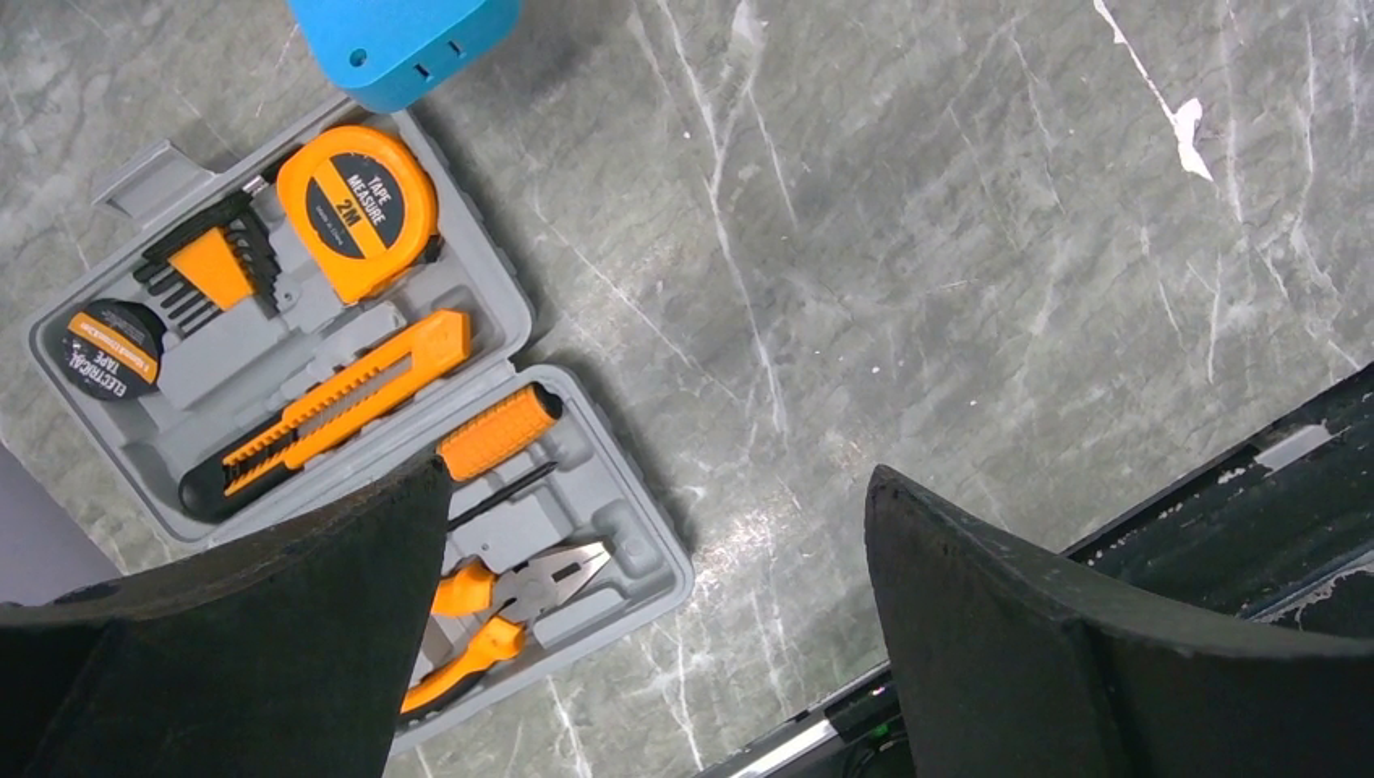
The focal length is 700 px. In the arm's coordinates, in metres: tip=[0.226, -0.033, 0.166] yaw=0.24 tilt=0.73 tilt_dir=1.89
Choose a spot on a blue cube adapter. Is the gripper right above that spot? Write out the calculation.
Blue cube adapter: at (388, 44)
Where the gripper would land: (699, 376)
Offset right in the image ~ -0.089 m
Offset up in the image ~ 0.109 m
Image right, in the arm's axes = (cos(yaw), sin(yaw)) = (cos(0.24), sin(0.24)) = (0.971, 0.238)
Image up, in the arm's axes = (-sin(yaw), cos(yaw)) = (-0.238, 0.971)
Move = offset right * image right + offset up * image up = -0.089 * (0.971, 0.238) + 0.109 * (-0.238, 0.971) = (-0.112, 0.085) m
Target = tip + move = (0.226, -0.033) + (-0.112, 0.085) = (0.114, 0.052) m
Distance to move = sqrt((-0.112)**2 + 0.085**2) = 0.141 m
Lined up (within 0.02 m)? 0.141 >= 0.02, so no
